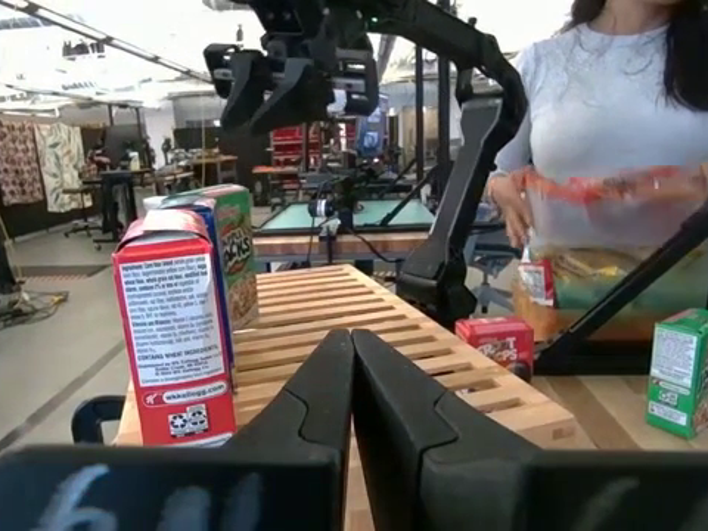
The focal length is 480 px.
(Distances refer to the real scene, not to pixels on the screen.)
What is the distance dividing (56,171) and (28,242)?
1205 mm

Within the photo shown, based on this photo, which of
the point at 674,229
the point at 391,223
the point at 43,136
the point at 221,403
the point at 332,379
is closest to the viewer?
the point at 332,379

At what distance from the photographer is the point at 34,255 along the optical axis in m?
5.015

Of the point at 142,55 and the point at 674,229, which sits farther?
the point at 142,55

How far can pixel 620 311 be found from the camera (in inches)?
26.61

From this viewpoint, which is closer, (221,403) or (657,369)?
(221,403)

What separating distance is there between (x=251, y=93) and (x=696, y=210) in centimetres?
56.5

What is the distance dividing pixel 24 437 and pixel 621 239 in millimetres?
2393

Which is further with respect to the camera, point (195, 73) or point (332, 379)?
point (195, 73)

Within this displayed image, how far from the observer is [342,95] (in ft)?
1.433

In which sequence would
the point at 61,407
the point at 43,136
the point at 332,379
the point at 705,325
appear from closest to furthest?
the point at 332,379 → the point at 705,325 → the point at 61,407 → the point at 43,136

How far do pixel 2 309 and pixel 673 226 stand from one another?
4.273 m

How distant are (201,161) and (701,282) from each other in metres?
5.032

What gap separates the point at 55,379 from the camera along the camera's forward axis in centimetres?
251.4

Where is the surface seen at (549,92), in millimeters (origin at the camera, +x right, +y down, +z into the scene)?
(296, -264, 757)

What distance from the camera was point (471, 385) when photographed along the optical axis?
1.030ft

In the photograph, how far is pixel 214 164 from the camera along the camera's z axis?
5.176 meters

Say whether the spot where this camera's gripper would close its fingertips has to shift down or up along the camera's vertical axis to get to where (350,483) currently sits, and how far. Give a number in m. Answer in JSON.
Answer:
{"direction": "down", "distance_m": 0.088}

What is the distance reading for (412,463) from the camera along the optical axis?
64 mm

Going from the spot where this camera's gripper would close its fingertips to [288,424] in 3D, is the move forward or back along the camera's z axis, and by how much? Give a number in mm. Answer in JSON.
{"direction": "back", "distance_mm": 47}

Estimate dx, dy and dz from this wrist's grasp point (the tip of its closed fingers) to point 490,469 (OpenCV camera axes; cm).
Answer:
(1.2, -0.1, -6.5)

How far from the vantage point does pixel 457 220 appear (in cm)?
65.1

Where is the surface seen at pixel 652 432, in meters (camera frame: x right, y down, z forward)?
(0.321, 0.181, 0.540)

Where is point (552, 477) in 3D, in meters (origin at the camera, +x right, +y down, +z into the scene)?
(0.015, 0.016, 0.037)

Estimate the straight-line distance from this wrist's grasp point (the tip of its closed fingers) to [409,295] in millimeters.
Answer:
559

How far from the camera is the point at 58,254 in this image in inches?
200.88

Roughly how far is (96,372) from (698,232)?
2.823 metres
